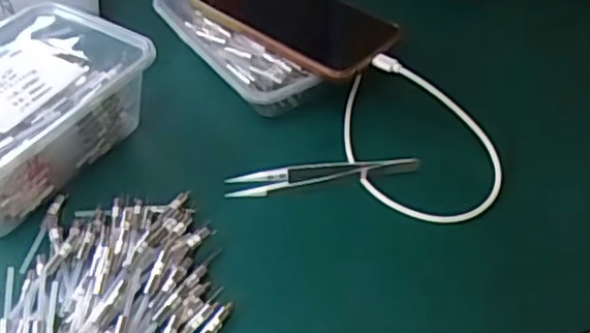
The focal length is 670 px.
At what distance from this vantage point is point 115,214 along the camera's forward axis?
1.395 ft

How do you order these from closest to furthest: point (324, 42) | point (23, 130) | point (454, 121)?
point (23, 130)
point (454, 121)
point (324, 42)

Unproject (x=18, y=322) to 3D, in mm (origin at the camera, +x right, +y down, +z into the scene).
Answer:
(-151, 85, 369)

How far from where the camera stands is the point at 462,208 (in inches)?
16.77

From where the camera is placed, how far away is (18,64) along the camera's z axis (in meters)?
0.45

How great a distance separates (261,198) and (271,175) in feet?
0.06

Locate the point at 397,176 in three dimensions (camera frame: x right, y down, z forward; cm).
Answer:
(6.8, 0.6, 44.4)

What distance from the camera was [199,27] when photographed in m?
0.54

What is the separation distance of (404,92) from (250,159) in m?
0.12

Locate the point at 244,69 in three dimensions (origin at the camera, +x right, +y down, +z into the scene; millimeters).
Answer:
(-37, -71, 497)

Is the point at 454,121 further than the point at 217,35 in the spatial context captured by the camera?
No

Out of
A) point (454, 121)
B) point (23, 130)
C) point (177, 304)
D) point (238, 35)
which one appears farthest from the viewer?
point (238, 35)

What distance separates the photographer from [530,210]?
1.399ft

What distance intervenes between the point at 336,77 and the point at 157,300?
0.642ft

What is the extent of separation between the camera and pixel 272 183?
447 mm

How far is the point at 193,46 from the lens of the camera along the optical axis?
0.52m

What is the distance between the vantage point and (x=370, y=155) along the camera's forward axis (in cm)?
46.2

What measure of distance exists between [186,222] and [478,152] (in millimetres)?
199

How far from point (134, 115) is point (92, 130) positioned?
0.158 feet

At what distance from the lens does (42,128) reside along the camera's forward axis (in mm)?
415

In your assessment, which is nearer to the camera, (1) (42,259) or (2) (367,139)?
(1) (42,259)

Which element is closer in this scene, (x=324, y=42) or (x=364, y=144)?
(x=364, y=144)

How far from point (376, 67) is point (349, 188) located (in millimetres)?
96
